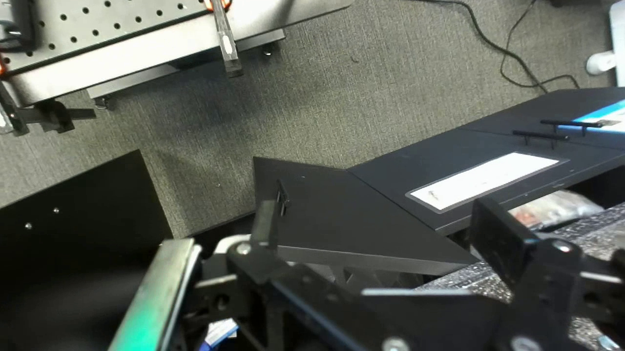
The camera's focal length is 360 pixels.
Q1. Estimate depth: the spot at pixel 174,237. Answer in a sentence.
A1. The range from the camera to the spot at pixel 174,237 is 1.233 m.

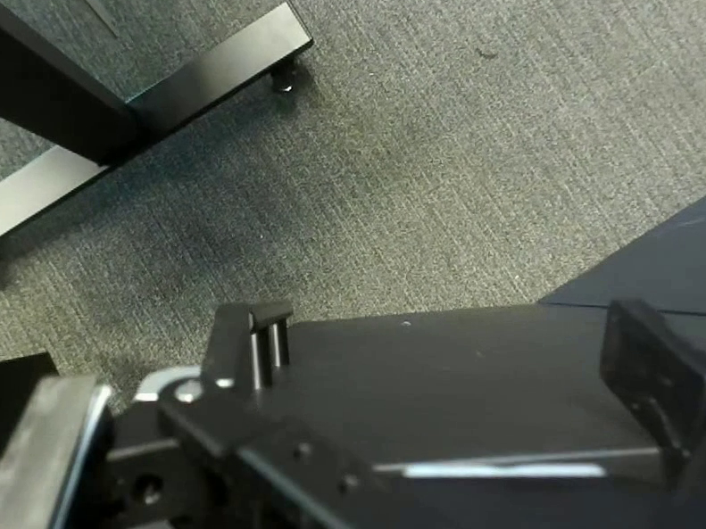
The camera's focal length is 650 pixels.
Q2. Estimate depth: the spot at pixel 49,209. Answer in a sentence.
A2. The range from the camera to the spot at pixel 49,209 is 0.910 m.

